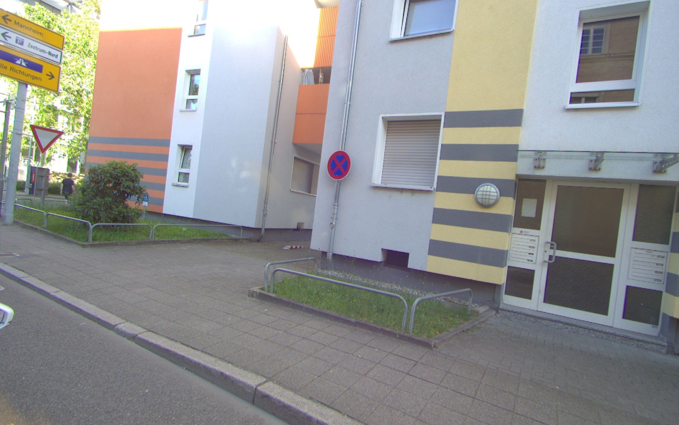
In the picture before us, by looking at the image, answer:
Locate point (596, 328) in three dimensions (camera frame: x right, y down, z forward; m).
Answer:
(3.81, 1.53, 5.20)

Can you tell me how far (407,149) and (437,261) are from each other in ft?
7.25

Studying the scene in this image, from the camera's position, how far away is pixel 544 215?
581 centimetres

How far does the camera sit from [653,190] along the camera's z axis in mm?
5153

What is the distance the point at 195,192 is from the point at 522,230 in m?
11.2

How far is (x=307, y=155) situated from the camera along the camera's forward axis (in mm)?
14321

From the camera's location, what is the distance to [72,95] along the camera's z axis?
1153 inches

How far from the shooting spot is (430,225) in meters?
6.31

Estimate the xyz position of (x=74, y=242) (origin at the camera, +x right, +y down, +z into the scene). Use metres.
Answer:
(-6.19, 0.46, 8.10)

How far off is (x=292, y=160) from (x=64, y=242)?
743cm

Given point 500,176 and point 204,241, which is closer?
point 500,176

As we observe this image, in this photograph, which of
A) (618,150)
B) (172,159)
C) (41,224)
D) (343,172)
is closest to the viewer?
(618,150)

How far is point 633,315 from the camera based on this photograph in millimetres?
5176

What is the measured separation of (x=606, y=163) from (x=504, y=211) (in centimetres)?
150

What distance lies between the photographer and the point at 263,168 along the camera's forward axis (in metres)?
11.9

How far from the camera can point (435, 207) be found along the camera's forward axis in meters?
6.32

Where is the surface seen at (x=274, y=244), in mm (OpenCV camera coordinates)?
(-2352, 782, 12433)

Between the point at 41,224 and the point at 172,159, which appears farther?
the point at 172,159

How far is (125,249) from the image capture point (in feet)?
27.2

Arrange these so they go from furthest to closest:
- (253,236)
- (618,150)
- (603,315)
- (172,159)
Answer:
(172,159) > (253,236) > (603,315) > (618,150)

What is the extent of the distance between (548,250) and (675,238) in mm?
1566

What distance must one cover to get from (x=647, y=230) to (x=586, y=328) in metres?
1.67

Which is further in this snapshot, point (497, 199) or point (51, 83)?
point (51, 83)
